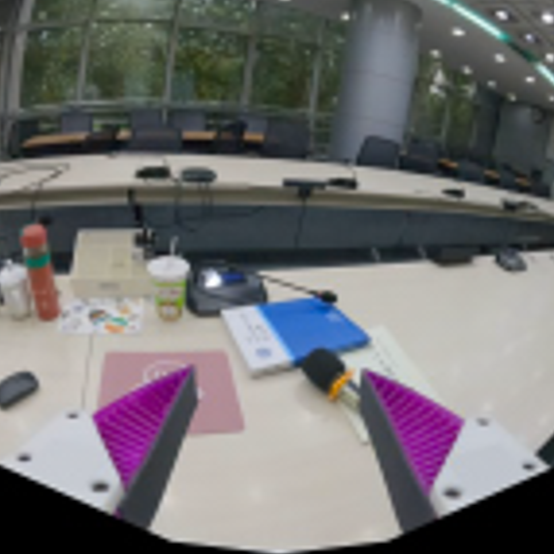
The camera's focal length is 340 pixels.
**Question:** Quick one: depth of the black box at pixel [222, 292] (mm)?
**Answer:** approximately 839 millimetres

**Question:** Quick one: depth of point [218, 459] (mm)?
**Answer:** approximately 480 millimetres

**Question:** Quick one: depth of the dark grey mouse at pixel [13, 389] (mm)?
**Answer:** approximately 453 millimetres

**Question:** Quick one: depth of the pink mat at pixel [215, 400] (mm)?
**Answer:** approximately 584 millimetres

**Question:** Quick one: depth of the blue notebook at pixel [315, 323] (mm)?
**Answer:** approximately 789 millimetres

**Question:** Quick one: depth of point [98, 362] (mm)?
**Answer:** approximately 605 millimetres

